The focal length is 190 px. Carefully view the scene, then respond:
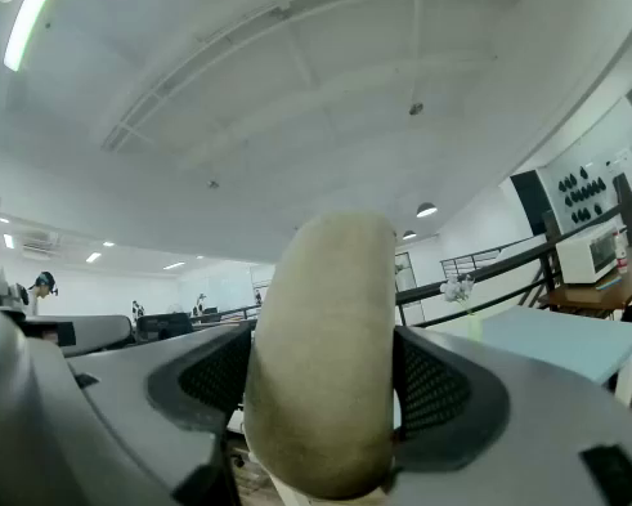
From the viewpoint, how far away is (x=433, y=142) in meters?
3.204

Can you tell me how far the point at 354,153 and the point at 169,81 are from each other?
3174 mm

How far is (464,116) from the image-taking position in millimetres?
2521

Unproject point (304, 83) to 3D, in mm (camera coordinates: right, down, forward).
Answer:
(-168, -2157, 1957)

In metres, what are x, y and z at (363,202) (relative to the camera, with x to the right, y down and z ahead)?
(1.349, -1.415, 5.281)

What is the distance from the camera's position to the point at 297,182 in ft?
13.265

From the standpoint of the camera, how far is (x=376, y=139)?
3.103 m

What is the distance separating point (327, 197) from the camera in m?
4.795

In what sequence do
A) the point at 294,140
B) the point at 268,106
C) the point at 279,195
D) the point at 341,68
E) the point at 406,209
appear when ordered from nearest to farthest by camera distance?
1. the point at 341,68
2. the point at 268,106
3. the point at 294,140
4. the point at 279,195
5. the point at 406,209

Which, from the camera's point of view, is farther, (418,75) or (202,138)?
(202,138)

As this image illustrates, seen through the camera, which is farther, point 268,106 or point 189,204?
point 189,204

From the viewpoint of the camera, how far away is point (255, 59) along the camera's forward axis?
153.4 cm

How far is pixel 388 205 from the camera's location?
5.613m

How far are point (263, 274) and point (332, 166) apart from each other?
4714mm

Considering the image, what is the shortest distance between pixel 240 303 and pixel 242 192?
167.25 inches

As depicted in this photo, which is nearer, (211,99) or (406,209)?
(211,99)

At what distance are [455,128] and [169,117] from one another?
4.811m

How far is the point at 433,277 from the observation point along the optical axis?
23.551 ft

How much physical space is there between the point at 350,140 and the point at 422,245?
6029mm

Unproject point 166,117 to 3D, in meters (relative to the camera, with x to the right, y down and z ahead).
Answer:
(-2.020, -1.744, 1.871)

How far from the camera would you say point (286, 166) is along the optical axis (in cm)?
351.2

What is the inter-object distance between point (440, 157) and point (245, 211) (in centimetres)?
488.8

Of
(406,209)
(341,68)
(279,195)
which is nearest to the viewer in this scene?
(341,68)
